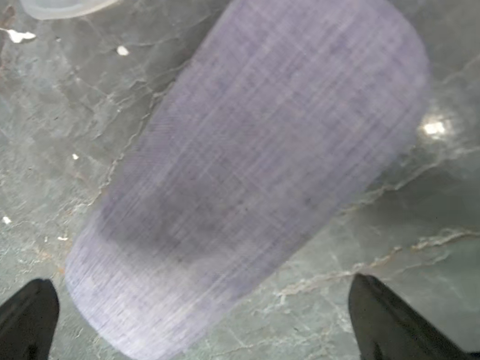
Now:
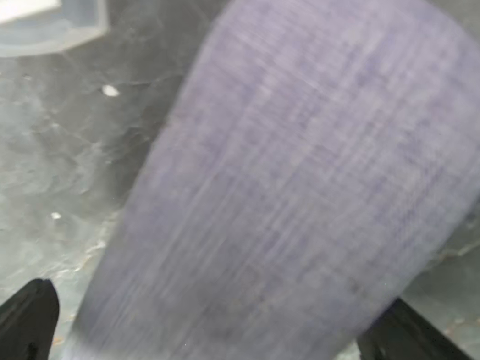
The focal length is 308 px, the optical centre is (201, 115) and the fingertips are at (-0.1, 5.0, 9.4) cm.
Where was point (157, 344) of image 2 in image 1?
[155, 233]
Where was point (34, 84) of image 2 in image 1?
[62, 45]
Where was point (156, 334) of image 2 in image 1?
[156, 225]
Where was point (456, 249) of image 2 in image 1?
[393, 184]
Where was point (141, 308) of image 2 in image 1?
[147, 205]
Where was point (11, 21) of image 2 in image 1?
out of view
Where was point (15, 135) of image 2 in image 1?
[46, 88]
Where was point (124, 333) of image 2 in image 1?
[131, 224]
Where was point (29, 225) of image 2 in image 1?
[52, 165]
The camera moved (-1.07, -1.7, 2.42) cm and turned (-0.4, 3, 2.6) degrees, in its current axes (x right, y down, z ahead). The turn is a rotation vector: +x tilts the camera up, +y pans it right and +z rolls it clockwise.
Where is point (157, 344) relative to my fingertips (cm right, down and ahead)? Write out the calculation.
Match in image 1: (155, 233)
Lens distortion: small
With the camera's turn undone = (155, 233) rotated by (0.4, -3, -2.6) degrees = (144, 234)
Parallax in y = 234 − 344 = -110 px
Pixels from centre = 234 − 115 = 119 px
Depth = (focal length × move down − pixels from centre × move ahead) ÷ parallax = (308 × (-1.7) − 119 × 2.42) ÷ (-110) = (-523.6 − 287.98) ÷ (-110) = -811.58 ÷ (-110) = 7.4 cm
Right of the camera ≈ -1.1 cm
Down from the camera ≈ 5.1 cm
Offset = (right, down, depth) − fingertips = (-1.1, 5.1, 7.4) − (-0.1, 5.0, 9.4) = (-1.0, 0.1, -2.0) cm
Would the fingertips close on that exact spot? yes
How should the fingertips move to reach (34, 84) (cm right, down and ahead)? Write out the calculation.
Match in image 1: (62, 45)
Lens distortion: small, but non-square pixels can throw off triangulation
Depth ≈ 11.1 cm
Right of the camera = (x − centre x) × depth ÷ focal length = (34 − 201) × 11.1 ÷ 308 = -6.0 cm
Down from the camera = (y − centre y) × depth ÷ focal length = (84 − 115) × 11.1 ÷ 308 = -1.1 cm
Offset = (right, down, depth) − fingertips = (-6.0, -1.1, 11.1) − (-0.1, 5.0, 9.4) = (-5.9, -6.1, 1.7) cm
Would the fingertips close on that exact spot? no
